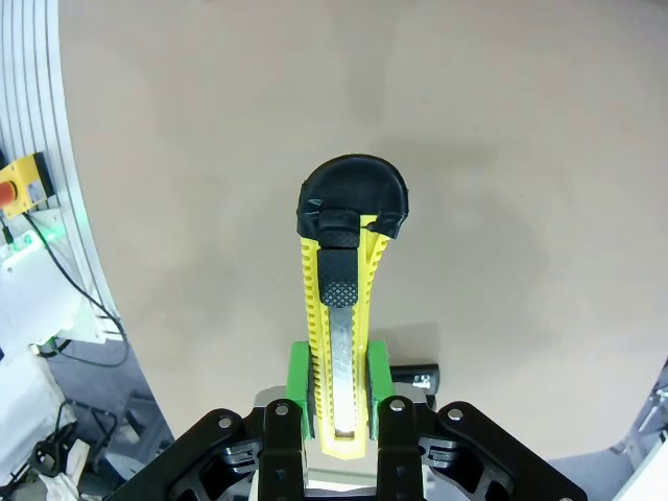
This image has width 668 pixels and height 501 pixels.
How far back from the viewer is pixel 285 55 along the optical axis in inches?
9.09

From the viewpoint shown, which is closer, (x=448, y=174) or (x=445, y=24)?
(x=445, y=24)

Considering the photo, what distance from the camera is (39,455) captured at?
4.884 feet

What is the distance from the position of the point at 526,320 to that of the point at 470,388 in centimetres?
8.9

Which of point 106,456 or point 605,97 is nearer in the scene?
point 605,97

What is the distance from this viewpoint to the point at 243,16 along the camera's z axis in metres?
0.221

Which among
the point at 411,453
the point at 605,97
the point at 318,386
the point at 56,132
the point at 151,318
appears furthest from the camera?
the point at 56,132

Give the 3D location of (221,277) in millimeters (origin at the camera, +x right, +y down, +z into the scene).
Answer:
(-97, 16, 314)

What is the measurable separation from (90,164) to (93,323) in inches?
14.24

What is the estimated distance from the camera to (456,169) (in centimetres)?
24.9

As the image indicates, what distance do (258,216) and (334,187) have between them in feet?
0.600

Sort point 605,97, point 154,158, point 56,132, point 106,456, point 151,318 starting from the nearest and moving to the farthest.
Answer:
point 605,97, point 154,158, point 151,318, point 56,132, point 106,456

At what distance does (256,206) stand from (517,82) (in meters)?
0.210

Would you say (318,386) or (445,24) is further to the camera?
(445,24)

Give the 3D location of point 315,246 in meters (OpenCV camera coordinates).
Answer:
(-0.006, -0.004, 0.120)

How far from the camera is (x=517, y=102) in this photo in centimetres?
22.2

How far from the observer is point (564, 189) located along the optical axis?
242mm

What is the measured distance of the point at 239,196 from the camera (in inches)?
11.02

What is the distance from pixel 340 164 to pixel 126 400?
2.279 meters

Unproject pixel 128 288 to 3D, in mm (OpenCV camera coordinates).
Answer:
(-203, 30, 335)

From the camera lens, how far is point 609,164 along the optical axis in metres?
0.227

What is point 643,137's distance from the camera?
8.30 inches

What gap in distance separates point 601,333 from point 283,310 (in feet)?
0.974
